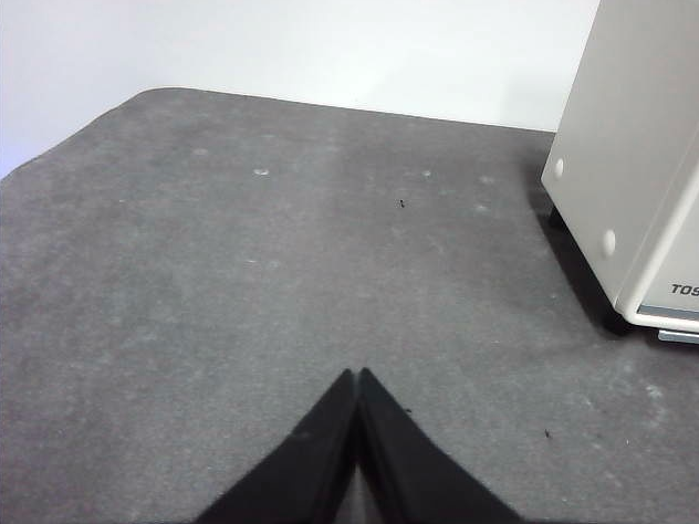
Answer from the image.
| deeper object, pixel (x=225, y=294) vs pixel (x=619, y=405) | pixel (x=225, y=294) |
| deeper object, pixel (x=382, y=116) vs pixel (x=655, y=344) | pixel (x=382, y=116) |
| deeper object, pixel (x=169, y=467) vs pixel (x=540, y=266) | pixel (x=540, y=266) |
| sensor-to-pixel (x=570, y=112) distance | 42.1 cm |
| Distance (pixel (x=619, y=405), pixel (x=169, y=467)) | 24.3 cm |
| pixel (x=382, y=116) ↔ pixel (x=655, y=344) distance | 46.9 cm |
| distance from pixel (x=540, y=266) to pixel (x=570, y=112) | 13.5 cm |
